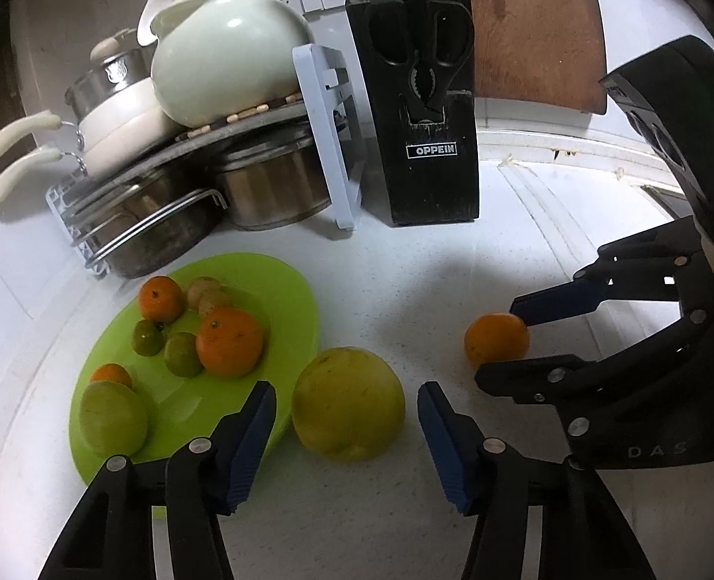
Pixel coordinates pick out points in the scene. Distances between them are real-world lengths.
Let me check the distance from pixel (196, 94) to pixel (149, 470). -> The segment joining pixel (196, 94) and pixel (149, 470) has a length of 0.253 meters.
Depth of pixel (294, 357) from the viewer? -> The distance from the camera to pixel (294, 357) comes out to 0.164 meters.
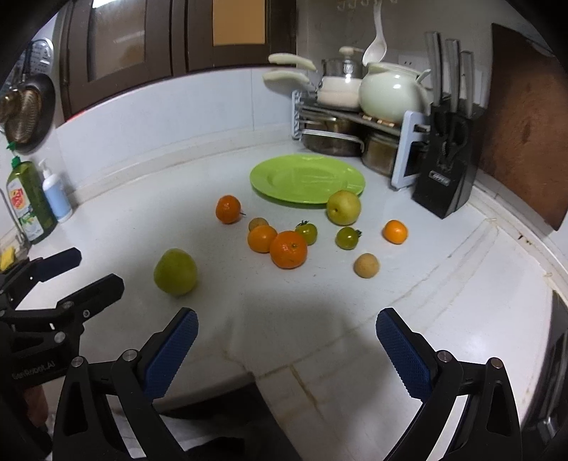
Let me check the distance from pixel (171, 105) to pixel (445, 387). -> The segment joining pixel (171, 105) and pixel (445, 387) has a length of 0.675 meters.
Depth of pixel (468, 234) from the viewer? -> The distance from the camera to pixel (468, 234) comes out to 0.307 meters.
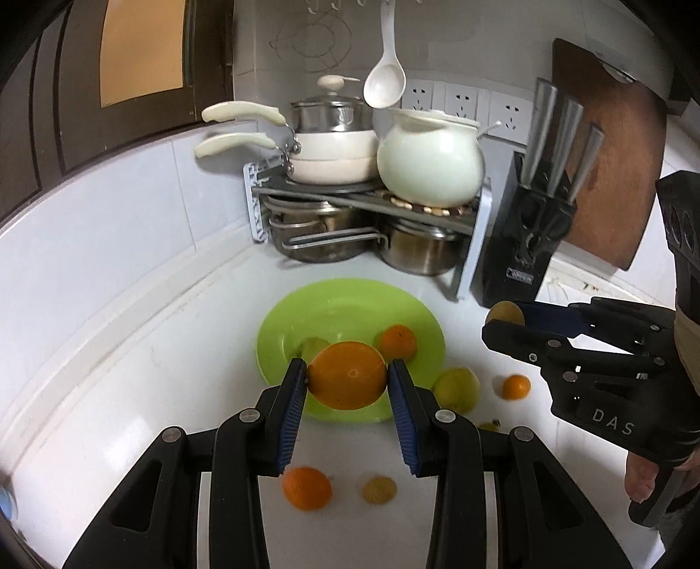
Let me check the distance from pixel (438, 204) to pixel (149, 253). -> The segment joining pixel (438, 204) and pixel (149, 253) has a length of 0.434 meters.
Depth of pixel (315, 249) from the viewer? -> The distance from the camera to pixel (315, 249) comes out to 0.444 meters.
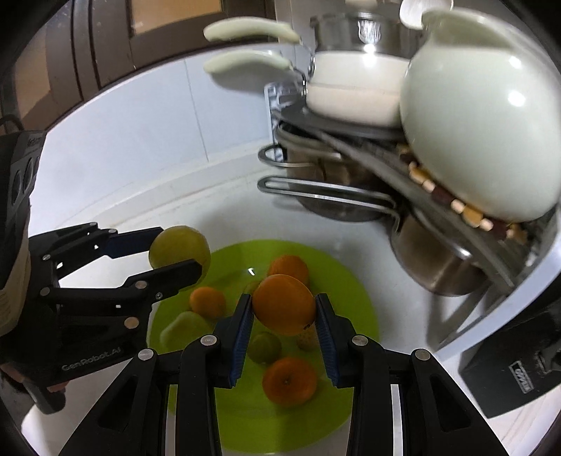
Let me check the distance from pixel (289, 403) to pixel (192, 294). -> The segment joining pixel (289, 403) and pixel (192, 294) has a length of 0.134 meters.
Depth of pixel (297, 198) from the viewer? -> The distance from the camera to pixel (297, 198) comes out to 0.329 meters.
